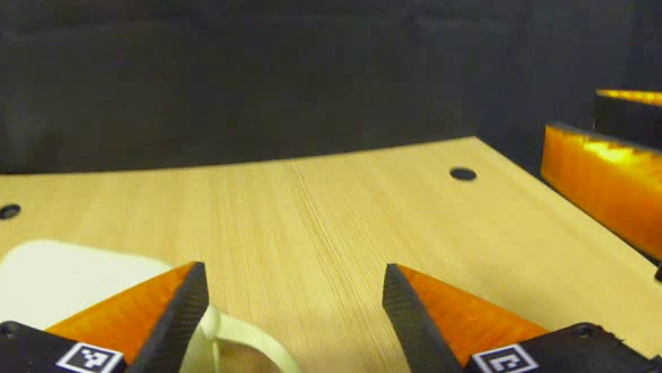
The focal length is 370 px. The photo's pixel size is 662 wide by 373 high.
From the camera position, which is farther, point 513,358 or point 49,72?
point 49,72

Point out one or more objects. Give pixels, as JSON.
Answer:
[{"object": "small cream suitcase", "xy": [55, 281]}, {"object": "black cloth wall", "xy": [276, 65]}, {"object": "wooden table", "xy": [321, 213]}]

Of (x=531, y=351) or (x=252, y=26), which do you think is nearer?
(x=531, y=351)

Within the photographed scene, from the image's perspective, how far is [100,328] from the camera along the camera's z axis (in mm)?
85

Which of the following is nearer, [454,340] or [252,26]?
[454,340]

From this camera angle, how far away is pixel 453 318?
106mm

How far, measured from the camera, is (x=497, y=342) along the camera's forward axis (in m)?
0.088

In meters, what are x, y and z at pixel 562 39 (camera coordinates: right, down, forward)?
(0.445, -0.279, 0.527)

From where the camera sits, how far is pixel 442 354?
0.087m

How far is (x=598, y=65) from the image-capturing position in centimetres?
59.7

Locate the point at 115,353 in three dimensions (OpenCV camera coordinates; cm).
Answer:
(-5.1, 5.1, 7.1)

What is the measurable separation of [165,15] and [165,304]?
373mm

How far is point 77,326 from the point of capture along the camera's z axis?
0.082 m

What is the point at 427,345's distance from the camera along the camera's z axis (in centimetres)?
9.8

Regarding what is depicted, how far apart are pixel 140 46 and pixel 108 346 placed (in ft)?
1.294

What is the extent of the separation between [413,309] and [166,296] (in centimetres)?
8.3

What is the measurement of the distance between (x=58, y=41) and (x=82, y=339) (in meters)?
0.417

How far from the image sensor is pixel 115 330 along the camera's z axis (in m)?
0.086
